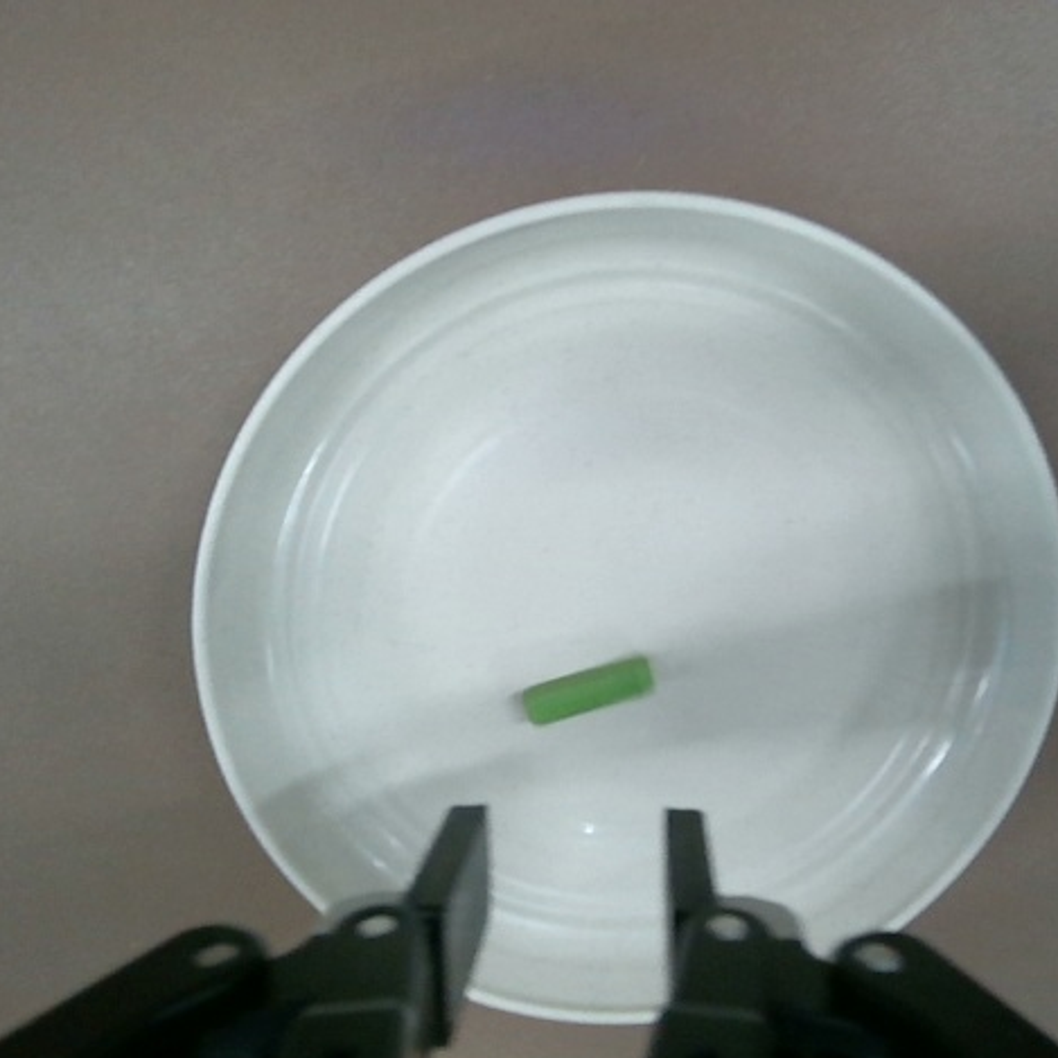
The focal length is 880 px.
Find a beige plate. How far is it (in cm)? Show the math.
Location: (971, 452)
Edges: (214, 753), (1038, 445)
Apparent size = √((1038 − 214)² + (753 − 445)²) = 880 px
Physical size ≈ 19.4 cm
Distance = focal length × physical size ÷ apparent size = 880 × 19.4 ÷ 880 = 19.4 cm
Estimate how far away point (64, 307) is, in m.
0.194
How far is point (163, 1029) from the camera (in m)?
0.097
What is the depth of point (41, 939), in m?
0.233
